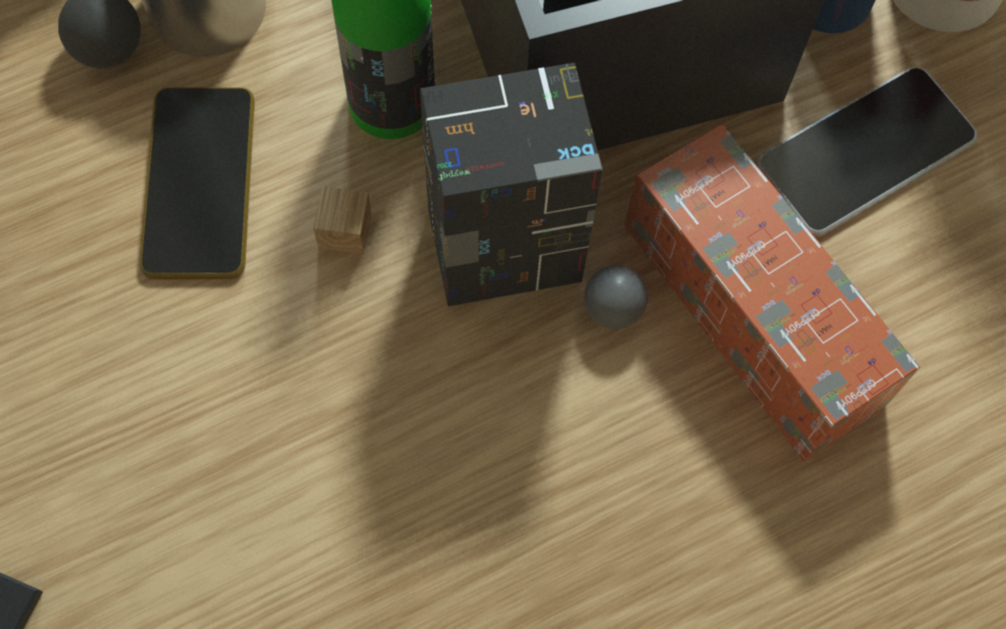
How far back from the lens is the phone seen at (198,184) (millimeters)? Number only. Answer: 982
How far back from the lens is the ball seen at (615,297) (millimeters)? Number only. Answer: 921
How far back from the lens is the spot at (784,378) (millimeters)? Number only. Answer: 876
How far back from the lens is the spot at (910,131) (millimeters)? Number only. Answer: 1008
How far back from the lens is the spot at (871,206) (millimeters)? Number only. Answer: 992
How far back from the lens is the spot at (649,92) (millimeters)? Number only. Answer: 949
